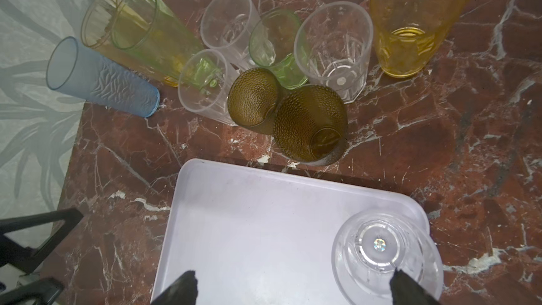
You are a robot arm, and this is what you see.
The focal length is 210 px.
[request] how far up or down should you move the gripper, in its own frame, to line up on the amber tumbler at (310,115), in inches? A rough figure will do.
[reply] Up 1 inch.
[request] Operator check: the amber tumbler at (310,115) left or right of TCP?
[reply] Right.
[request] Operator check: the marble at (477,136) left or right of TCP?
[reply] Right.
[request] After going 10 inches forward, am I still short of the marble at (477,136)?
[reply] No.
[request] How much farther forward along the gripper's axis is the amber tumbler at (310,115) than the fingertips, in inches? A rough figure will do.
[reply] 7 inches.
